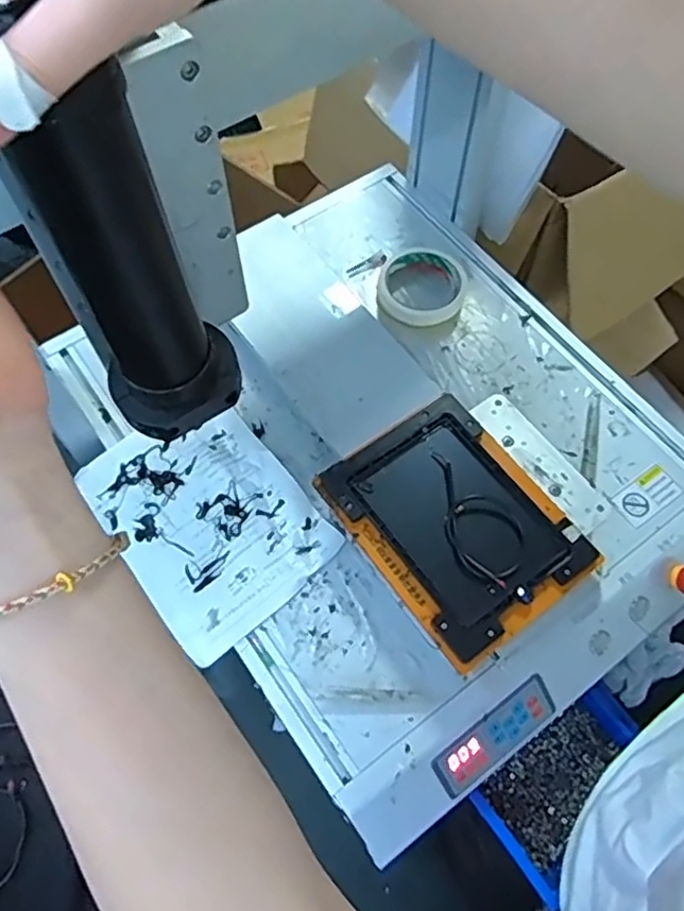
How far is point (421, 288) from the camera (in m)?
0.696
